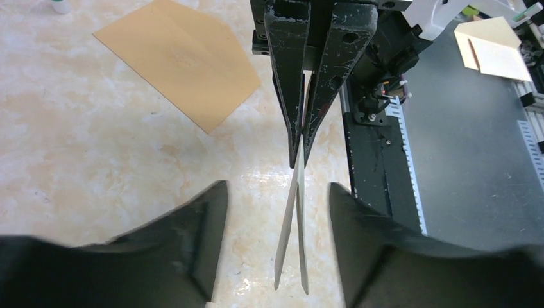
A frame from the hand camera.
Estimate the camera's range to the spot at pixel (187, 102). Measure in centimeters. Depth: 40 cm.
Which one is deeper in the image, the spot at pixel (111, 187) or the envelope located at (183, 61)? The envelope located at (183, 61), by depth.
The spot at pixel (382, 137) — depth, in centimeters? It's roughly 49 cm from the lens.
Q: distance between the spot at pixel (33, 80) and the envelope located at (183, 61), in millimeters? approx 188 mm
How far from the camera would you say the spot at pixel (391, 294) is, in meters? Looks like 0.06 m.
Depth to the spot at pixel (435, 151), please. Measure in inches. 21 in, roughly.
